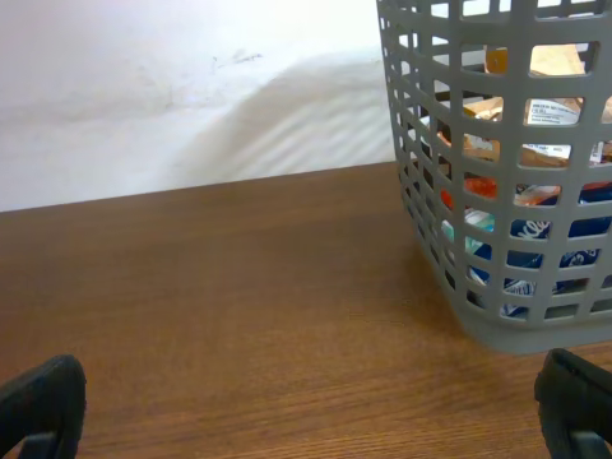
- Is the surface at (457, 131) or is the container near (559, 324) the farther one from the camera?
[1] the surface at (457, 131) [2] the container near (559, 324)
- 2
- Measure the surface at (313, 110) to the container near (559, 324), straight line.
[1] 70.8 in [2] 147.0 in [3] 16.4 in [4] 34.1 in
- 3
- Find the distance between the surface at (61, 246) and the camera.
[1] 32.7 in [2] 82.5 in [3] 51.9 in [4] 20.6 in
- 4
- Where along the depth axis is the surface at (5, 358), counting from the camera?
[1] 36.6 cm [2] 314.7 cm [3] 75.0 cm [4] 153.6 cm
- 1
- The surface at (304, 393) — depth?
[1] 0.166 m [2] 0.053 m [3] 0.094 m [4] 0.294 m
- 4
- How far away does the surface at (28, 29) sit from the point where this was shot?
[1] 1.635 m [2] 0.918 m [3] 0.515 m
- 3
